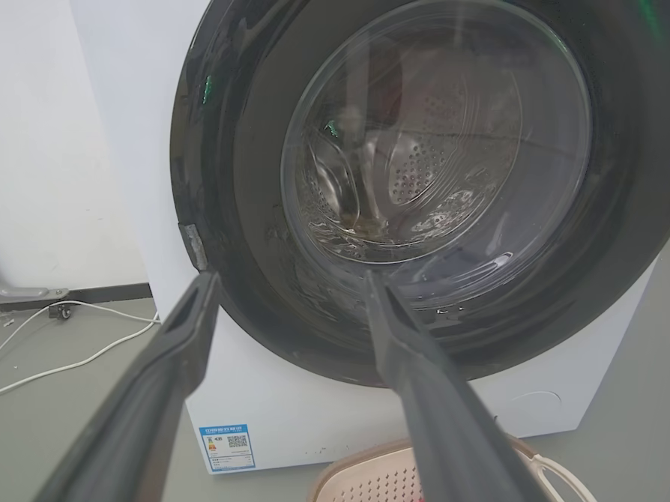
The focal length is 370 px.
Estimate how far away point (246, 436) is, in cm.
54.5
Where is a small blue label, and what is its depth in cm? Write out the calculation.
Pixel: (227, 443)
Endpoints: (205, 450), (250, 445)
Size in the image = √((250 - 205)² + (450 - 445)²) = 45 px
Physical size ≈ 7.1 cm
Distance from the camera = focal length × physical size / size in the image = 370 × 7.1 / 45 = 58.4 cm
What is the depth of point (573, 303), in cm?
40.4
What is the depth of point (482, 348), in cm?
42.9
